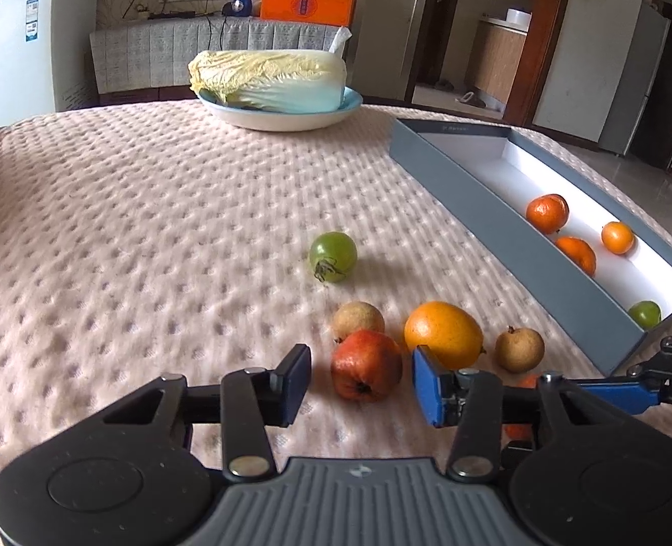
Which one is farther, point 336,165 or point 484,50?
point 484,50

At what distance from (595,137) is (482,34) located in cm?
139.6

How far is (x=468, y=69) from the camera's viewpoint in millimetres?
3099

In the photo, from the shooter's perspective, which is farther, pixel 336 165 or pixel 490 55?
pixel 490 55

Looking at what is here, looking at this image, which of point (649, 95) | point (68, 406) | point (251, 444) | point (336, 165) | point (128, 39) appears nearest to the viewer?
point (251, 444)

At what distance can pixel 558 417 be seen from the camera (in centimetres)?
6.9

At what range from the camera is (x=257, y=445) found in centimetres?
6.6

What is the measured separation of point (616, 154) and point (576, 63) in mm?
1211

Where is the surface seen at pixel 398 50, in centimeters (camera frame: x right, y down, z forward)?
(34.4, -128.1, 189.5)

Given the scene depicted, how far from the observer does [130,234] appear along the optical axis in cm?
23.1

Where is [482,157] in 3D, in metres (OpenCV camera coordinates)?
(0.173, -0.138, 0.412)

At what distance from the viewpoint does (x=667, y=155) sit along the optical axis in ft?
9.052

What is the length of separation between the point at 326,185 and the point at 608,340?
244 mm

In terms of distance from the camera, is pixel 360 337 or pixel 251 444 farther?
pixel 360 337

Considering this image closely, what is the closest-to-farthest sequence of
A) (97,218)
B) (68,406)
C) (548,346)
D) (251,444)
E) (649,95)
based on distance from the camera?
1. (251,444)
2. (68,406)
3. (548,346)
4. (97,218)
5. (649,95)

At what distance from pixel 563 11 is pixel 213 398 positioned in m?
2.879

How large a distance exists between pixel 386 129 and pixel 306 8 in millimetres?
1360

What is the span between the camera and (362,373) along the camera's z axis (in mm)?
148

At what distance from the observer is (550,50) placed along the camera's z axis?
1.952 metres

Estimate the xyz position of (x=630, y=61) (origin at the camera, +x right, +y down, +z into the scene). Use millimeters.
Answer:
(2371, -1735, 2011)

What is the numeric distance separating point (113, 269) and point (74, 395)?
3.53 inches

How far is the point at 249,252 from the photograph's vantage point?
234mm

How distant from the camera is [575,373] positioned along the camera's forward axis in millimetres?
182
